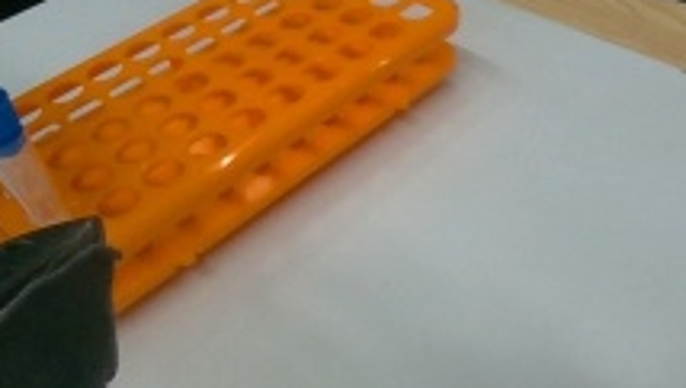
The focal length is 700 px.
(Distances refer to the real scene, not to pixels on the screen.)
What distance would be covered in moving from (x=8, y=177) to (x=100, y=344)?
7.38 inches

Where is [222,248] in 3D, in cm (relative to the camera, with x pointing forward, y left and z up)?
(32.7, 5.5, -2.5)

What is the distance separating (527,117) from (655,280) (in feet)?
0.38

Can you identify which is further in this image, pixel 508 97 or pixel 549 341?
pixel 508 97

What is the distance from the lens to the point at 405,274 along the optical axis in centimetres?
30.3

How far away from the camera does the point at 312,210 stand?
337mm

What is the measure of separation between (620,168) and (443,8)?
0.398 ft

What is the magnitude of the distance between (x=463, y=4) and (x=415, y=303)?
9.29 inches

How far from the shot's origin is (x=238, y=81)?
34.1cm

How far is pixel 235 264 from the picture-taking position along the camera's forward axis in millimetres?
320

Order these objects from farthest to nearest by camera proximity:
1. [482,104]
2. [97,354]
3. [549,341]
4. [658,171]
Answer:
[482,104]
[658,171]
[549,341]
[97,354]

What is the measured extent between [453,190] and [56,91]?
0.20 metres

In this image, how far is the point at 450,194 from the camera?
1.094 ft

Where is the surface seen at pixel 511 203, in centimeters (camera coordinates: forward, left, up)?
(32.4, -7.9, -0.5)

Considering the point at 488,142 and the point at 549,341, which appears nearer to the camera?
the point at 549,341

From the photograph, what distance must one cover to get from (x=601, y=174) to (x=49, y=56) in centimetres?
35.5

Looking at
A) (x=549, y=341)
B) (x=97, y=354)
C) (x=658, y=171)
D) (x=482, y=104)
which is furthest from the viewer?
(x=482, y=104)

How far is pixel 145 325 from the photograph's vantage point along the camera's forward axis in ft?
0.99

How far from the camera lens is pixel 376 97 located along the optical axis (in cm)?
35.9

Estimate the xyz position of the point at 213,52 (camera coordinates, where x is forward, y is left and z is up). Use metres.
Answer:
(0.357, 0.065, 0.071)

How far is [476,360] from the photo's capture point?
26.8 cm

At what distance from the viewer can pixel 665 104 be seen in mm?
357
